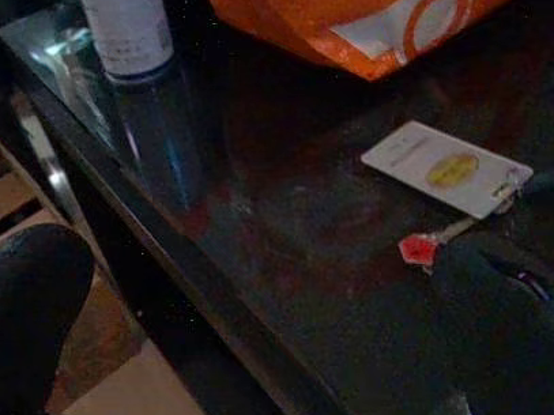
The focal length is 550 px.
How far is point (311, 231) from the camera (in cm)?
32.4
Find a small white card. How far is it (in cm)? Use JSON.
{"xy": [459, 173], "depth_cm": 32.2}
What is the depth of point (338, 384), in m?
0.260
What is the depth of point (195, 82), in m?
0.446
